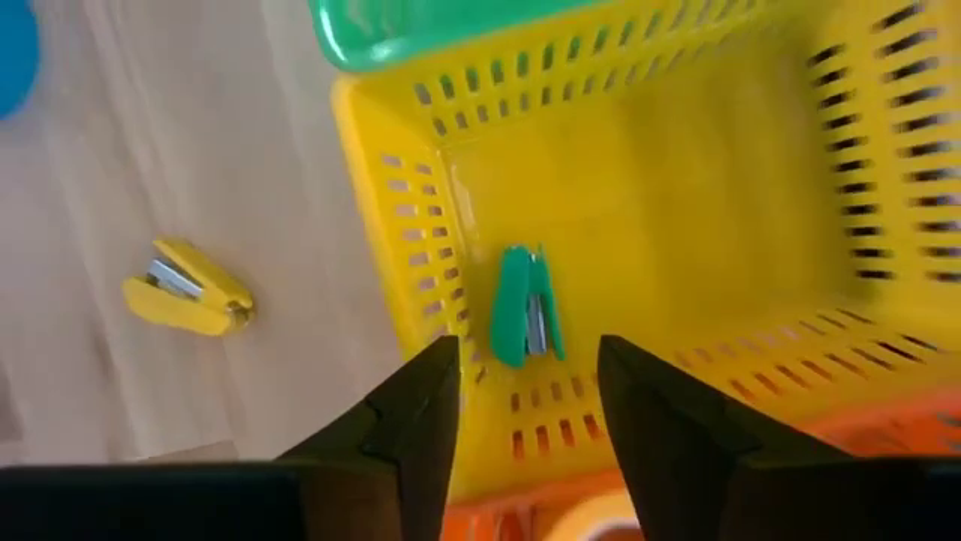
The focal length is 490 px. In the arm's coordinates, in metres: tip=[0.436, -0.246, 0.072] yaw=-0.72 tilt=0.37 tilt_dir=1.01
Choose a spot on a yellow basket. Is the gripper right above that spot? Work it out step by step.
Yellow basket: pixel (706, 142)
Spot straight below the gripper: (532, 328)
Gap right in the image ≈ 0.059 m
Gap up in the image ≈ 0.063 m
Image right, in the arm's axes = (cos(yaw), sin(yaw)) = (cos(-0.72), sin(-0.72)) = (0.752, -0.659)
Image up, in the arm's axes = (-sin(yaw), cos(yaw)) = (0.659, 0.752)
Move = gap right · image right + gap up · image up = 0.059 · (0.752, -0.659) + 0.063 · (0.659, 0.752) = (0.086, 0.008) m
New position = tip + move = (0.436, -0.246) + (0.086, 0.008) = (0.522, -0.238) m
Distance to move = √(0.086² + 0.008²) = 0.086 m
Lined up (within 0.02 m)? 0.086 ≥ 0.02, so no
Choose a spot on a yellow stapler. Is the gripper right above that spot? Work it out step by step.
Yellow stapler: pixel (188, 298)
Spot straight below the gripper: (532, 328)
Gap right in the image ≈ -0.119 m
Gap up in the image ≈ 0.009 m
Image right, in the arm's axes = (cos(yaw), sin(yaw)) = (cos(-0.72), sin(-0.72)) = (0.752, -0.659)
Image up, in the arm's axes = (-sin(yaw), cos(yaw)) = (0.659, 0.752)
Move = gap right · image right + gap up · image up = -0.119 · (0.752, -0.659) + 0.009 · (0.659, 0.752) = (-0.084, 0.085) m
New position = tip + move = (0.436, -0.246) + (-0.084, 0.085) = (0.352, -0.161) m
Distance to move = √((-0.084)² + 0.085²) = 0.120 m
Lined up (within 0.02 m)? 0.120 ≥ 0.02, so no
